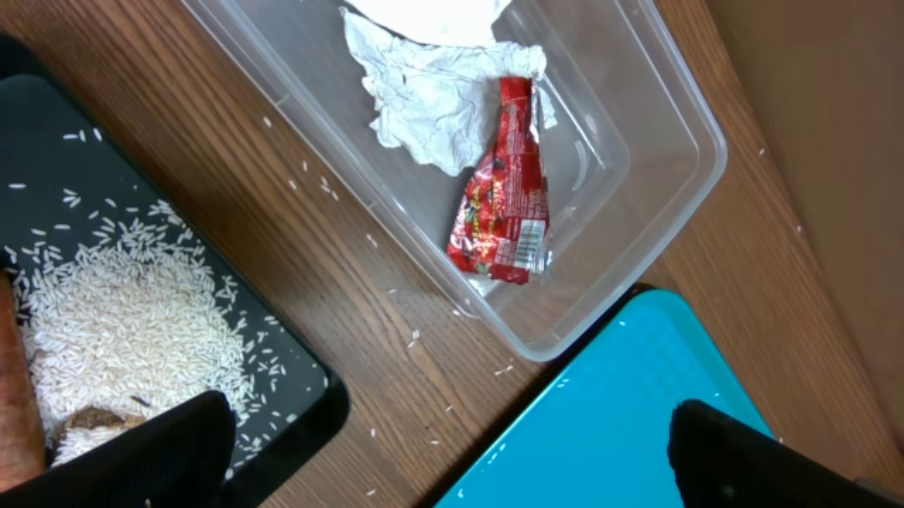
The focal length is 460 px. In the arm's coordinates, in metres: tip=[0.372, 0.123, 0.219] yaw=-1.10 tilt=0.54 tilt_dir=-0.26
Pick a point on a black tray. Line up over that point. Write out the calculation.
Black tray: pixel (51, 162)
Spot straight below the gripper: (326, 286)
Error right in the image ~ -0.143 m
Error up in the image ~ 0.073 m
Image right, in the arm's axes = (cos(yaw), sin(yaw)) = (cos(-1.10), sin(-1.10)) = (0.454, -0.891)
Image up, in the arm's axes = (-sin(yaw), cos(yaw)) = (0.891, 0.454)
Move = error right * image right + error up * image up = -0.143 * (0.454, -0.891) + 0.073 * (0.891, 0.454) = (0.000, 0.161) m
Goal = tip + move = (0.372, 0.123) + (0.000, 0.161) = (0.372, 0.284) m
Distance to move = sqrt(0.000**2 + 0.161**2) = 0.161 m
Lined up before moving (within 0.02 m)? 0.161 >= 0.02, so no
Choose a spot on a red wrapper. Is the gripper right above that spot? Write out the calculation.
Red wrapper: pixel (500, 230)
Spot straight below the gripper: (326, 286)
Error right in the image ~ 0.112 m
Error up in the image ~ 0.037 m
Image right, in the arm's axes = (cos(yaw), sin(yaw)) = (cos(-1.10), sin(-1.10)) = (0.454, -0.891)
Image up, in the arm's axes = (-sin(yaw), cos(yaw)) = (0.891, 0.454)
Move = error right * image right + error up * image up = 0.112 * (0.454, -0.891) + 0.037 * (0.891, 0.454) = (0.084, -0.083) m
Goal = tip + move = (0.372, 0.123) + (0.084, -0.083) = (0.456, 0.040) m
Distance to move = sqrt(0.084**2 + (-0.083)**2) = 0.118 m
Lined up (within 0.02 m)? 0.118 >= 0.02, so no
